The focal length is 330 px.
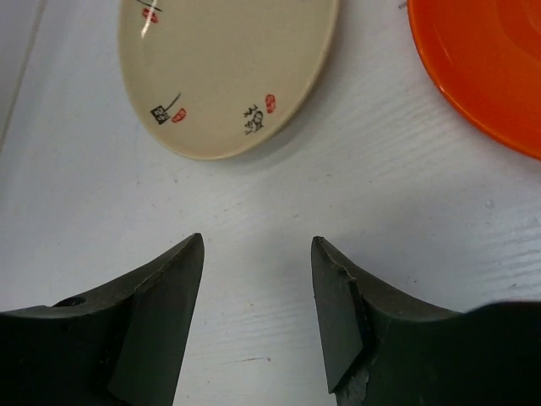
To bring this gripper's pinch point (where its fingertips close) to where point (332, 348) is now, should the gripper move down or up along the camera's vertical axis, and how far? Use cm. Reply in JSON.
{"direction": "down", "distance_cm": 2.7}

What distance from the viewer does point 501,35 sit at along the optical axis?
4.73 inches

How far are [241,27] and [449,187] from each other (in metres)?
0.14

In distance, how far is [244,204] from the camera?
19.9 centimetres

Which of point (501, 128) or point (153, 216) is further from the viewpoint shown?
point (153, 216)

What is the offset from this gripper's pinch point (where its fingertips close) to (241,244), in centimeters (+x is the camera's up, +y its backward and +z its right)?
(-0.6, -5.5, -1.2)

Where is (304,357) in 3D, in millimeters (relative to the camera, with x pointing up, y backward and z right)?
(-86, -189, 19)

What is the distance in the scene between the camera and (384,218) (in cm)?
15.7

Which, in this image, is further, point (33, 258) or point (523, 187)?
point (33, 258)

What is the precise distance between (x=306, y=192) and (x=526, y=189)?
95mm

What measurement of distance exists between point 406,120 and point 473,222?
0.05 metres

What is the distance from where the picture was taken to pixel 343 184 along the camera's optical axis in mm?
166

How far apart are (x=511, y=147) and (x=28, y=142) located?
1.304ft

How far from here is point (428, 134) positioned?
0.470ft

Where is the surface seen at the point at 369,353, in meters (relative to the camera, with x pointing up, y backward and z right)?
(-0.029, -0.066, 0.020)

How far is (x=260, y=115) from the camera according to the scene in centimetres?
18.0

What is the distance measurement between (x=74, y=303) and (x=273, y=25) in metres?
0.16

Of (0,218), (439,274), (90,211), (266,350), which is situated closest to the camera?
(439,274)

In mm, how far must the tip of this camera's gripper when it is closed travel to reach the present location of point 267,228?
44

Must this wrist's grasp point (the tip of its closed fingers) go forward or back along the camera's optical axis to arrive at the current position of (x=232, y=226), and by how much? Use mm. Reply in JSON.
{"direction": "forward", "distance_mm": 56}

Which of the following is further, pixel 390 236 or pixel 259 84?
pixel 259 84

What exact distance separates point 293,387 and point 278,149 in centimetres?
14.0

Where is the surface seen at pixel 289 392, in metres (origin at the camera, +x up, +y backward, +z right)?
(-0.111, -0.197, 0.011)

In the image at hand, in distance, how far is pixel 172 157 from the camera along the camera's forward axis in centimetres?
22.8

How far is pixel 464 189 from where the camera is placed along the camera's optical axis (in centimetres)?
13.9

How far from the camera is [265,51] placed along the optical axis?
177 mm

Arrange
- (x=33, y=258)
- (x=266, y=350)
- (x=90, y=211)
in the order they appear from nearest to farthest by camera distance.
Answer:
1. (x=266, y=350)
2. (x=90, y=211)
3. (x=33, y=258)
